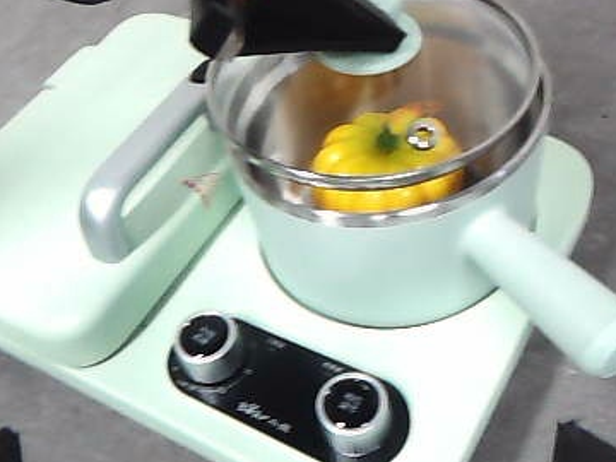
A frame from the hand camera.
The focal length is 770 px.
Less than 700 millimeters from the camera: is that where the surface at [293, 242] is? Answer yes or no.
yes
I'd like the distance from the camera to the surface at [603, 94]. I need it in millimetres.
553 millimeters
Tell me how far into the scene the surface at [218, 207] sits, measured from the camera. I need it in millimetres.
448 millimeters
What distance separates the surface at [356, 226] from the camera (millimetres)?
337 millimeters
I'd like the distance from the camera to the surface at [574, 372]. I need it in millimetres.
420 millimeters
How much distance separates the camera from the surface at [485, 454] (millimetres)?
398 millimeters
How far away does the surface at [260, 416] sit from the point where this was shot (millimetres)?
369 millimeters
